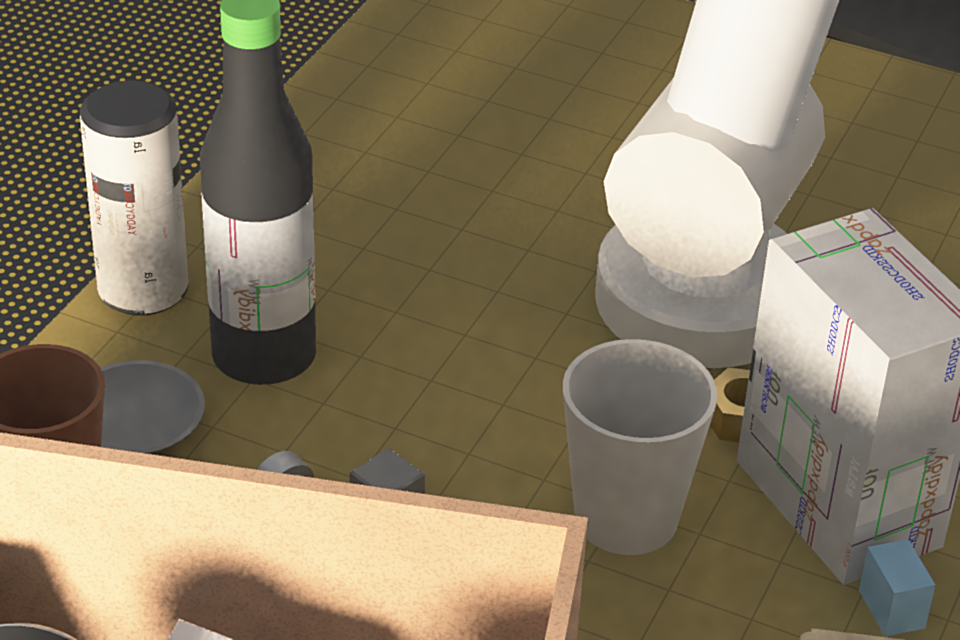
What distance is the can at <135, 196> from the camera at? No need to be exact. 48 inches
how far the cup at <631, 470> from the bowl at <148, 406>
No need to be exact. 11 inches
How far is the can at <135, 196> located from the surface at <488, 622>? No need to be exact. 15 inches
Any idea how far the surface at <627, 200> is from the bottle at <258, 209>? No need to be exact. 8 inches
